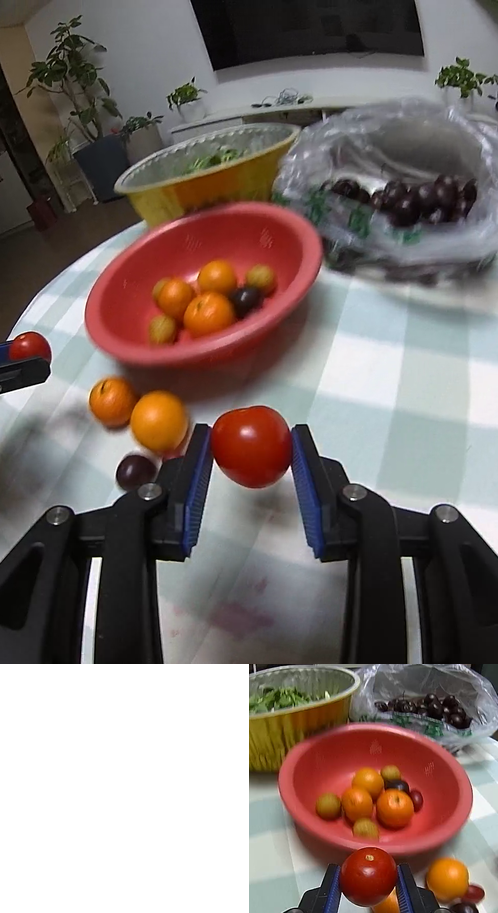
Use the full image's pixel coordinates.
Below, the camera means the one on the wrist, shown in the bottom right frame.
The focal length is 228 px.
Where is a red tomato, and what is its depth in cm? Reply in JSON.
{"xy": [368, 881], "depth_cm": 10.1}
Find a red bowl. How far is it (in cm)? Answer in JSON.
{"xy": [434, 835], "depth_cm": 17.3}
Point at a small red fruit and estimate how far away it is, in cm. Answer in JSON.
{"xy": [474, 892], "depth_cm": 18.6}
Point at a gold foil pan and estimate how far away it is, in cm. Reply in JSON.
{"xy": [279, 739], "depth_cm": 24.9}
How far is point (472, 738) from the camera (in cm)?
30.1
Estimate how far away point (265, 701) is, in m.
0.31
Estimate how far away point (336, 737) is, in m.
0.27
